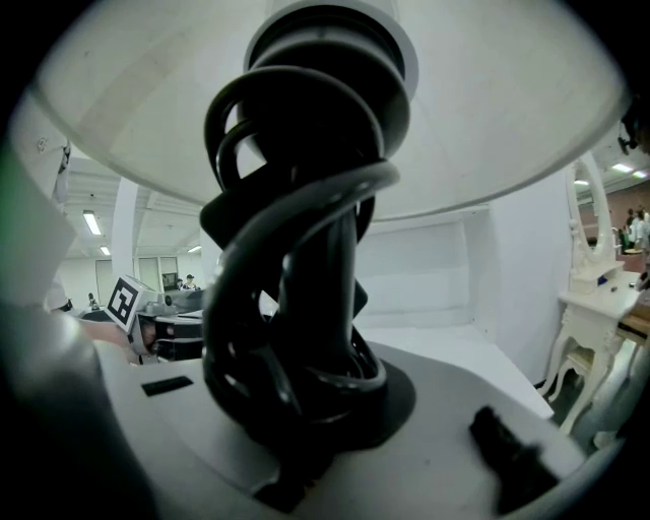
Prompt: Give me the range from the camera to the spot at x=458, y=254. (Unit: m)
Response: 0.612 m

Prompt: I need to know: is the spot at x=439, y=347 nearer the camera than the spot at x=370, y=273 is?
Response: yes

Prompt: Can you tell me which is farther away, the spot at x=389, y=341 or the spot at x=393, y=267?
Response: the spot at x=393, y=267

